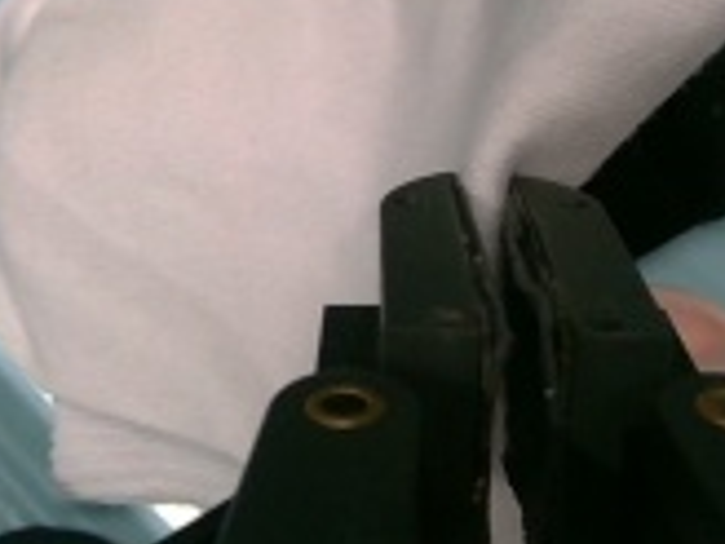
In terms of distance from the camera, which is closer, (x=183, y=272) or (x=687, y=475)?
(x=687, y=475)

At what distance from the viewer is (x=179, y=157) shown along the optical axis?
0.160 m

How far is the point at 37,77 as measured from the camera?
0.552ft

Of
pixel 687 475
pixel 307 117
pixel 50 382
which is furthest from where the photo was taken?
pixel 50 382

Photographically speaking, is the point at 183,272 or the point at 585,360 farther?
the point at 183,272

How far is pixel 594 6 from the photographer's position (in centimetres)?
10.8

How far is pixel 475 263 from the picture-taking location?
91mm

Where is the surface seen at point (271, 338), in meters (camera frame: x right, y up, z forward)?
(-0.015, -0.011, 0.158)

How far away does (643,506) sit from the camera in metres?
0.075

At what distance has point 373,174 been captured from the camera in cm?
14.7

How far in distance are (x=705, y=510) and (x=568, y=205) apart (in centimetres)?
4.4

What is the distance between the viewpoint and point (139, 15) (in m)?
0.164

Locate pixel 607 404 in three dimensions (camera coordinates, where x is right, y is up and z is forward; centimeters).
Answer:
(1.9, -1.0, 7.6)

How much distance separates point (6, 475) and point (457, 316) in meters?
0.137

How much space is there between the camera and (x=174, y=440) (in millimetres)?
171

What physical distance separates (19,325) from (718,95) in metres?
0.128

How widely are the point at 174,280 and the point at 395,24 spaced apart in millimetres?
56

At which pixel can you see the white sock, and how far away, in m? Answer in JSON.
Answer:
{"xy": [192, 170], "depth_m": 0.160}
